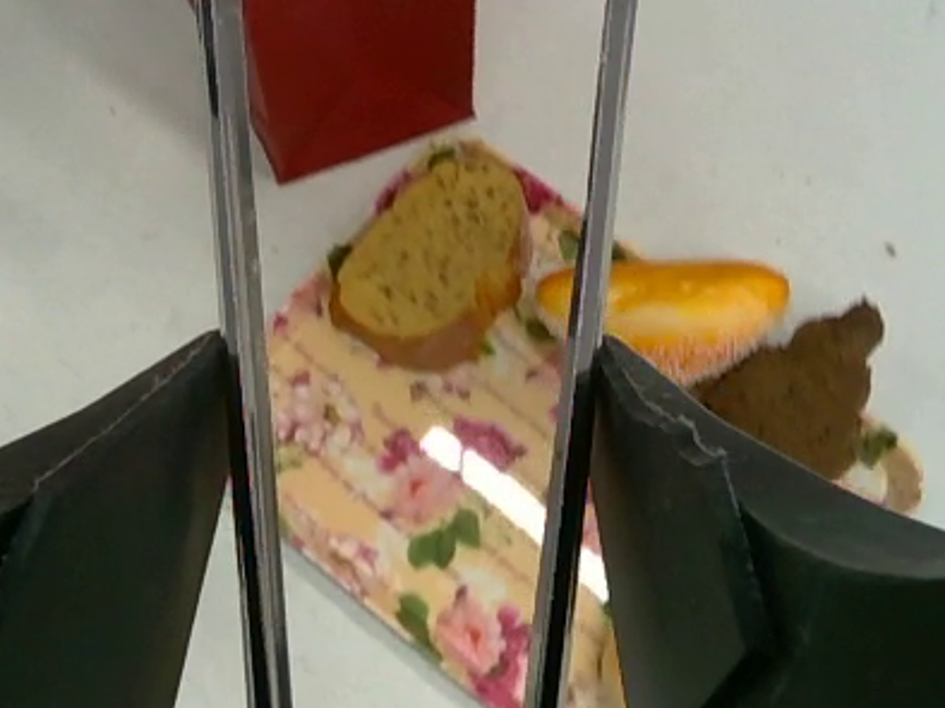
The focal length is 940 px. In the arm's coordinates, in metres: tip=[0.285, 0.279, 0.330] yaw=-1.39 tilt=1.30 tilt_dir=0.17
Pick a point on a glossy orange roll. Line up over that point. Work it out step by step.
Glossy orange roll: at (665, 308)
Spot straight below the gripper: (406, 557)
Error right in the image ≈ 0.112 m
Error up in the image ≈ 0.100 m
Image right, in the arm's axes = (cos(yaw), sin(yaw)) = (cos(-1.39), sin(-1.39)) = (0.180, -0.984)
Image up, in the arm's axes = (-sin(yaw), cos(yaw)) = (0.984, 0.180)
Move = error right * image right + error up * image up = 0.112 * (0.180, -0.984) + 0.100 * (0.984, 0.180) = (0.119, -0.092) m
Target = tip + move = (0.285, 0.279) + (0.119, -0.092) = (0.404, 0.187) m
Distance to move = sqrt(0.119^2 + (-0.092)^2) = 0.150 m
Lined up before moving (within 0.02 m)? 0.150 >= 0.02, so no
